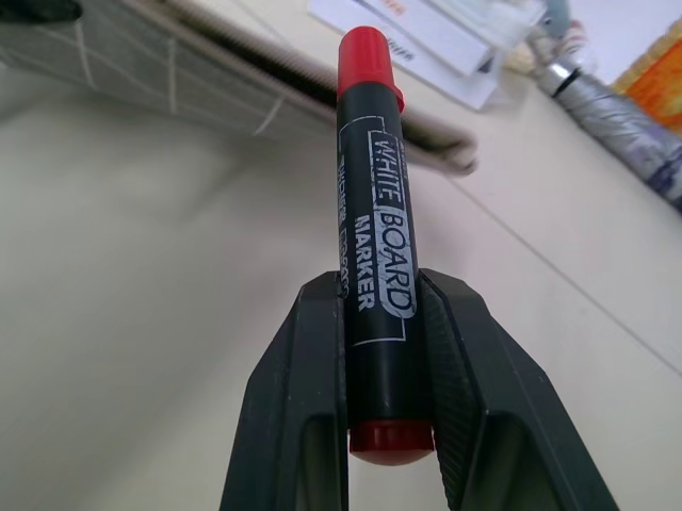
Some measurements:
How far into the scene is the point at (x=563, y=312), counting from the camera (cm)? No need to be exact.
27
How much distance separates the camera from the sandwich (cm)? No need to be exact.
No sandwich in view.
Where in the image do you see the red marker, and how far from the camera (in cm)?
(x=373, y=214), 9 centimetres
